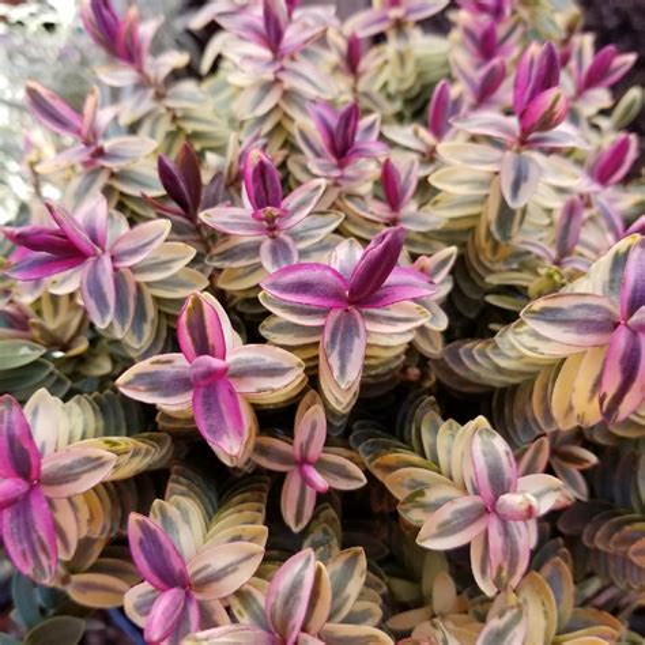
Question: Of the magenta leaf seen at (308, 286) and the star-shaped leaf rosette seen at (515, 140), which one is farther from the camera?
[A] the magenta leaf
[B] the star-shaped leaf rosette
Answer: [B] the star-shaped leaf rosette

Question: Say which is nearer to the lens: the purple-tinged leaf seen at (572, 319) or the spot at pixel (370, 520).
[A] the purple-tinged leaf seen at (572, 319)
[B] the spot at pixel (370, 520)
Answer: [A] the purple-tinged leaf seen at (572, 319)

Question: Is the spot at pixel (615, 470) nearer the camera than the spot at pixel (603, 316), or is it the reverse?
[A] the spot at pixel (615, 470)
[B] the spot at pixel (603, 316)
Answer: [B] the spot at pixel (603, 316)

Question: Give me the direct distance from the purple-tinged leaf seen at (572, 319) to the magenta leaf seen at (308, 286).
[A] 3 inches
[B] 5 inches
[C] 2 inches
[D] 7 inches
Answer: [C] 2 inches

